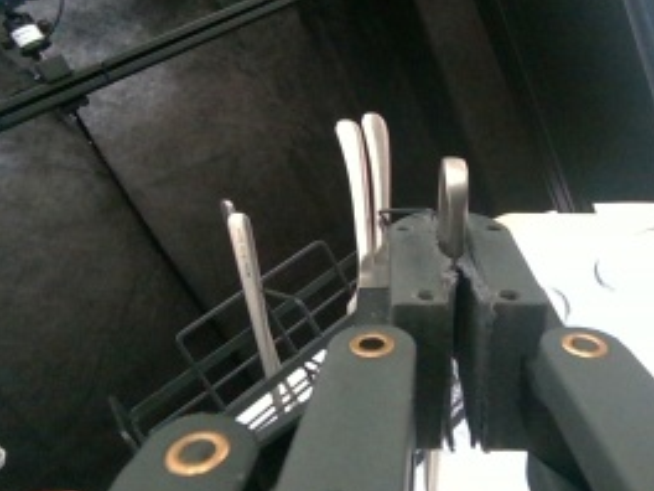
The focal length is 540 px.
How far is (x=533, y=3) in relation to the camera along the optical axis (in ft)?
4.21

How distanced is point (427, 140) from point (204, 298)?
702mm

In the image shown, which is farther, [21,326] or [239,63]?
[239,63]

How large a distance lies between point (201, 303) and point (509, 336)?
1.20 meters

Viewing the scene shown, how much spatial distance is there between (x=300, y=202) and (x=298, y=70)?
0.992 feet

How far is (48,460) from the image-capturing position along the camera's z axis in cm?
109.8

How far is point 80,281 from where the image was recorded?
111.2cm

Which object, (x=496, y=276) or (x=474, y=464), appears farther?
(x=474, y=464)

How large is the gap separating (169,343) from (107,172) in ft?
1.23

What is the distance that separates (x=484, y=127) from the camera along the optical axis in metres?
1.50

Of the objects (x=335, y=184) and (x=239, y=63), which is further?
(x=335, y=184)

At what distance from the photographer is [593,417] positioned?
5.5 centimetres

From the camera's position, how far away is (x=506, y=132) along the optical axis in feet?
4.97

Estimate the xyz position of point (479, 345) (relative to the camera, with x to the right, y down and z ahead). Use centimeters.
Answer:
(2.3, 1.5, 7.9)

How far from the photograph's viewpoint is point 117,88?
1120 mm

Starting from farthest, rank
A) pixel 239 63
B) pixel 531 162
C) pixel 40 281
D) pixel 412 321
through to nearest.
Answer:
pixel 531 162
pixel 239 63
pixel 40 281
pixel 412 321

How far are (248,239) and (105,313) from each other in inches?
35.77

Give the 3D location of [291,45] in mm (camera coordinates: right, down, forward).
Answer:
(-78, -453, 1226)

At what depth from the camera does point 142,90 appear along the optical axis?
113.4cm

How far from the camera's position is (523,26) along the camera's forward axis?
1.33 metres

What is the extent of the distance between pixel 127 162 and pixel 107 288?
257 mm

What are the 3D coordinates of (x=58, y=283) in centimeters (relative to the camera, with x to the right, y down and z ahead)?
(-50.2, 7.1, 109.3)

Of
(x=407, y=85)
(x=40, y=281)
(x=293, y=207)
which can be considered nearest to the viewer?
(x=40, y=281)
